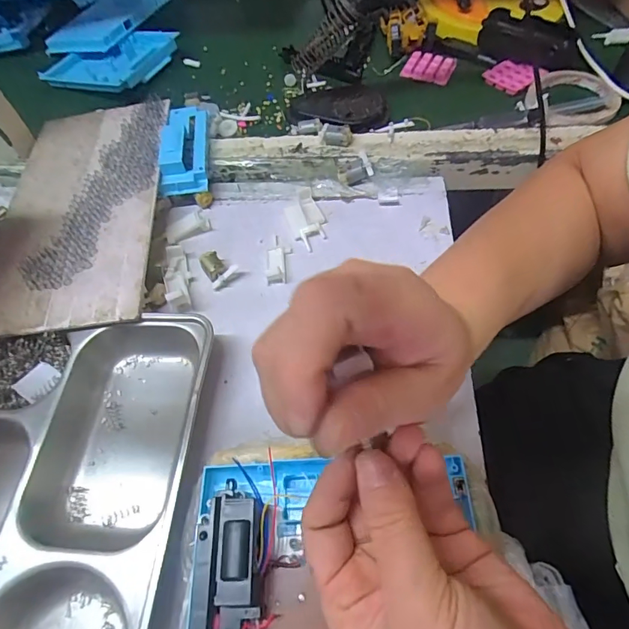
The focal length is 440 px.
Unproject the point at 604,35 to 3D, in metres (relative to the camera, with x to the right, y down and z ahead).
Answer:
(0.369, -0.356, 0.554)

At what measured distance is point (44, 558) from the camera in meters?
0.263

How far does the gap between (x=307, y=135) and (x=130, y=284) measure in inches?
10.14

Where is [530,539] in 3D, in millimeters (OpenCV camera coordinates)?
(185, 192, 372)

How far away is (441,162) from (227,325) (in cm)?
27.9

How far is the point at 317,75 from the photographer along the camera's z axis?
0.538 metres

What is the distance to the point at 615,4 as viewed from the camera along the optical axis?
0.584 meters

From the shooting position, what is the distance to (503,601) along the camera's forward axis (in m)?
0.173

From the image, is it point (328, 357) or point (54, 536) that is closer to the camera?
point (328, 357)

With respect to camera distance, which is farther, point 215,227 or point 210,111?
point 210,111

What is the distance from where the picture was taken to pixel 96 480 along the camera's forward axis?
318 millimetres

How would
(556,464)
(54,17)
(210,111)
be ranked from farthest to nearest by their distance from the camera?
(54,17) → (210,111) → (556,464)

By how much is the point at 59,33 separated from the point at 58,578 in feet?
2.370

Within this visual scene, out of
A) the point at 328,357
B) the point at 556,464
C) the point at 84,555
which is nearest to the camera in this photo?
the point at 328,357

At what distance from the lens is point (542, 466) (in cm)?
39.4

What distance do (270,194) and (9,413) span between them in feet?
0.995

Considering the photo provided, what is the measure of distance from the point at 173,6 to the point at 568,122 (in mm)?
581

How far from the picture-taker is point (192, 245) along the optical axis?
17.06 inches

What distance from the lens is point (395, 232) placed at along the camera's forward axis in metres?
0.421

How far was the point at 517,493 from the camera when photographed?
393mm

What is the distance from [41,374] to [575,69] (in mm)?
639

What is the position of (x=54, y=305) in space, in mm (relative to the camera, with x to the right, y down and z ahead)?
(-211, -8, 354)

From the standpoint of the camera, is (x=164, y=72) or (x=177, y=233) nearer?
(x=177, y=233)
